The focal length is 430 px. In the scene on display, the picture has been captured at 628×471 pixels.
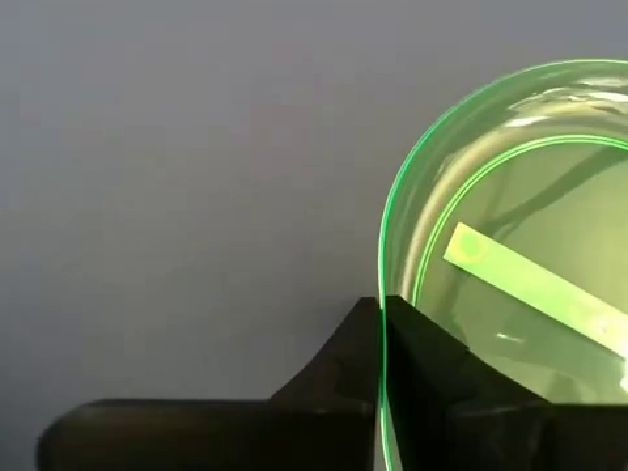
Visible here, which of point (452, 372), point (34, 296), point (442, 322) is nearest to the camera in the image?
point (452, 372)

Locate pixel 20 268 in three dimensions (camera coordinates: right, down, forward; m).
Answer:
(-0.065, 0.007, 0.098)

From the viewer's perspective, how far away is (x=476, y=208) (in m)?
0.125

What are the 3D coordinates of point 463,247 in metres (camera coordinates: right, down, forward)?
(0.044, 0.004, 0.123)

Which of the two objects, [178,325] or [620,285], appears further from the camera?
[620,285]

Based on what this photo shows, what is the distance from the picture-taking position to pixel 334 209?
0.112 m

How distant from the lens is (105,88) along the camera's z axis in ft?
0.342

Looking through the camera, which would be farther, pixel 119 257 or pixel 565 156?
pixel 565 156

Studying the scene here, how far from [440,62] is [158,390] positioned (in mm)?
115

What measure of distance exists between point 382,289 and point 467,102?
2.37 inches

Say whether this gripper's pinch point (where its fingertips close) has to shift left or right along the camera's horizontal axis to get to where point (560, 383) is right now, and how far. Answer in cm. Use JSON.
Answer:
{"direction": "right", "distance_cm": 5.9}

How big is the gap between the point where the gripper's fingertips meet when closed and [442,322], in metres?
0.024

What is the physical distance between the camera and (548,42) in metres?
0.129

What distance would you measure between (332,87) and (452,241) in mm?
55

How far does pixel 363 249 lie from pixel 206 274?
0.040 metres

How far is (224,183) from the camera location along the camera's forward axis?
10.7 cm

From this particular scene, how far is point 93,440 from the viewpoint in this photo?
0.037m

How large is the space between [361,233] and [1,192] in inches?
3.32

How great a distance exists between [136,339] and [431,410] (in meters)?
0.070

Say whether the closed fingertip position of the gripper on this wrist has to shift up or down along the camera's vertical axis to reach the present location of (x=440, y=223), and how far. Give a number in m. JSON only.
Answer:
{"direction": "up", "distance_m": 0.024}

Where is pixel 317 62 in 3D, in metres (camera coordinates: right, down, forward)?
(0.001, -0.047, 0.114)

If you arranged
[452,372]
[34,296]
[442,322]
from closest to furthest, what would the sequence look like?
[452,372] → [34,296] → [442,322]

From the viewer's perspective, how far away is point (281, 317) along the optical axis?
10.7cm

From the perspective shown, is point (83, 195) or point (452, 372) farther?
point (83, 195)

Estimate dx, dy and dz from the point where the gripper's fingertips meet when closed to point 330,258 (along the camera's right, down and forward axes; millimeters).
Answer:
(-12, -14, 2)

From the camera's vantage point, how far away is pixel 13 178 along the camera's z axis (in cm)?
9.9

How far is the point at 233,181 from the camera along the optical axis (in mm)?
108
